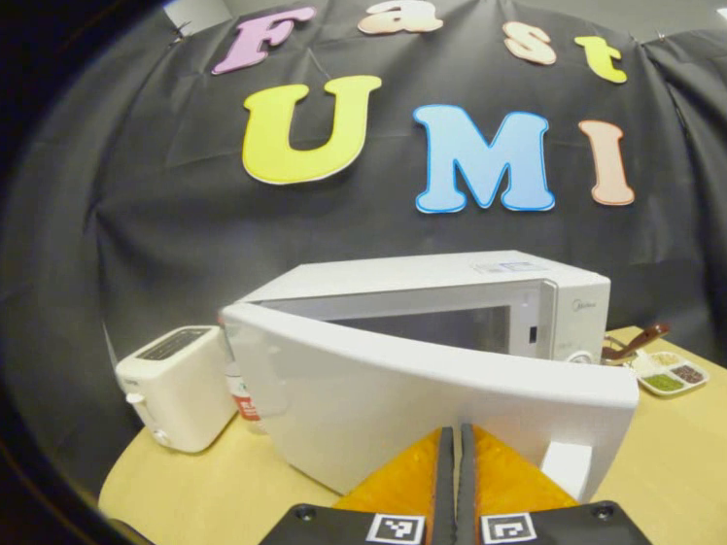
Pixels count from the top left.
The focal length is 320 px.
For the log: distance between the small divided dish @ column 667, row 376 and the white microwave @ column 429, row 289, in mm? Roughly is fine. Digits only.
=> 540
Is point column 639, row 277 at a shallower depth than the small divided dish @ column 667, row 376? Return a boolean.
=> False
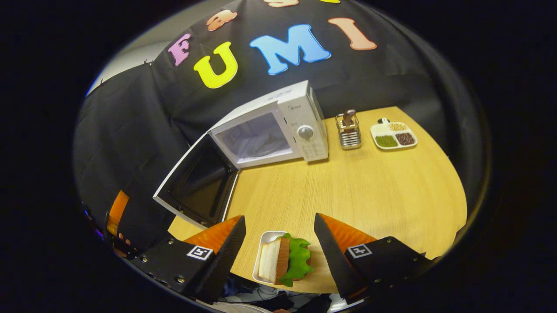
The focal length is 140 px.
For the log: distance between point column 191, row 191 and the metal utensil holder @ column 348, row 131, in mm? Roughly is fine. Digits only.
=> 517
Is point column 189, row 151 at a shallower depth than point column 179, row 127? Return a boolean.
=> True
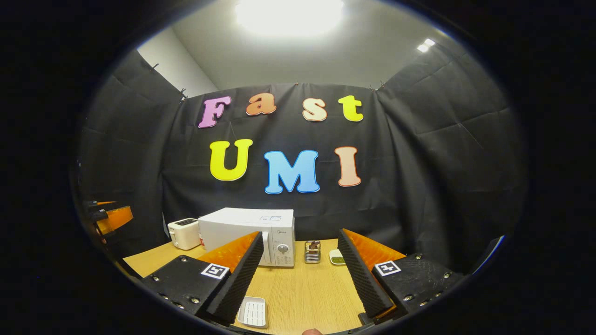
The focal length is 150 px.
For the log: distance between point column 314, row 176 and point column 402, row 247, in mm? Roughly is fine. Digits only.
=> 851
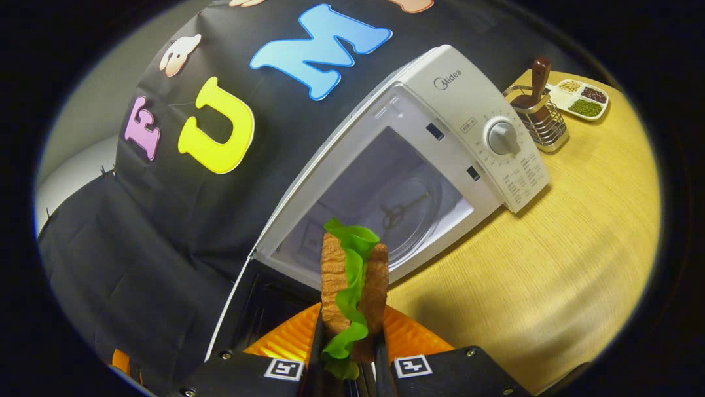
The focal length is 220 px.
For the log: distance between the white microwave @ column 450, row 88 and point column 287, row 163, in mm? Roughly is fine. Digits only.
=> 529
